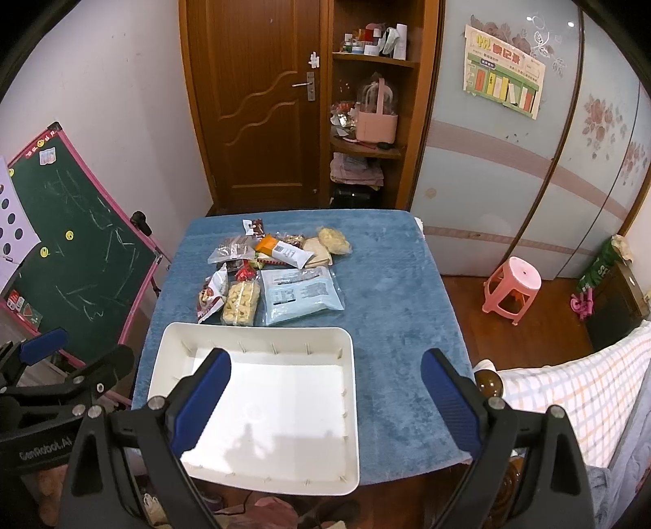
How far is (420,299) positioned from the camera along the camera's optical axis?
50.7 cm

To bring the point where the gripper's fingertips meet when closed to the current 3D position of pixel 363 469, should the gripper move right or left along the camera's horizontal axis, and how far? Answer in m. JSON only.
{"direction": "right", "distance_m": 0.057}

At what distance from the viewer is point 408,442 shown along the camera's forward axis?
0.328m

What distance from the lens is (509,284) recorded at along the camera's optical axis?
1081 mm

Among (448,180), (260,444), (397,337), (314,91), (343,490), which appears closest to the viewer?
(343,490)

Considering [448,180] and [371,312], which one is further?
[448,180]

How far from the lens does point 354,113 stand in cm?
107.1

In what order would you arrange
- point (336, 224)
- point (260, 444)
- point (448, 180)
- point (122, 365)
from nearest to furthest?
point (122, 365), point (260, 444), point (336, 224), point (448, 180)

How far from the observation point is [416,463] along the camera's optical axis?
303 millimetres

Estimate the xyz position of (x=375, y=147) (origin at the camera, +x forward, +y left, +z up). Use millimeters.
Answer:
(959, -215, 575)

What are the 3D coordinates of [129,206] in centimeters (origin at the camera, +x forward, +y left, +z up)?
(86.9, 93.2, 35.0)

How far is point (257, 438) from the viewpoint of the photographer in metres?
0.332

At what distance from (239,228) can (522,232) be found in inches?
57.76

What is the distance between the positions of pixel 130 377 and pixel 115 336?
0.538 metres

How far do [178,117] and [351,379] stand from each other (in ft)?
5.366

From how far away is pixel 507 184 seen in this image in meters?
0.900

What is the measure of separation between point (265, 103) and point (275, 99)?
0.067 meters

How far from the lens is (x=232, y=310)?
45.2cm

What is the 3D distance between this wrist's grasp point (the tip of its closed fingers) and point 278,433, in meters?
0.306

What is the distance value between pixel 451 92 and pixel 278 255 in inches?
33.53

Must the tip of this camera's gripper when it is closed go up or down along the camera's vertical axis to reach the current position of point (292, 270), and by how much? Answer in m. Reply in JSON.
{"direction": "up", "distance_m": 0.058}

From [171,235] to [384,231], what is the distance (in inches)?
49.47

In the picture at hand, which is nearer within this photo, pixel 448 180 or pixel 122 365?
pixel 122 365

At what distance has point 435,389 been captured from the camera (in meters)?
0.097

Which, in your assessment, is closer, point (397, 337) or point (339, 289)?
point (397, 337)

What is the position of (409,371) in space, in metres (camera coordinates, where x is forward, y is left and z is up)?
(0.408, -0.150, -0.164)

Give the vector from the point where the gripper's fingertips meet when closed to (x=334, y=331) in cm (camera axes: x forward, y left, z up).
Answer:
(24.7, -1.2, -4.1)
